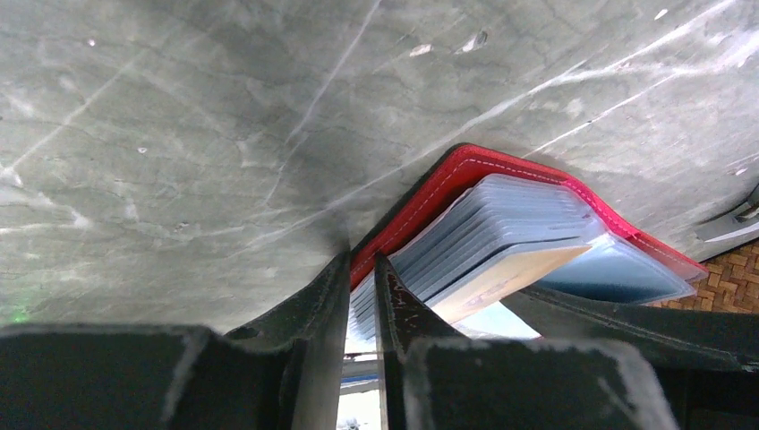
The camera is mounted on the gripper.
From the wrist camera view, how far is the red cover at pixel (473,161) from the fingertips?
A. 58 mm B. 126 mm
A
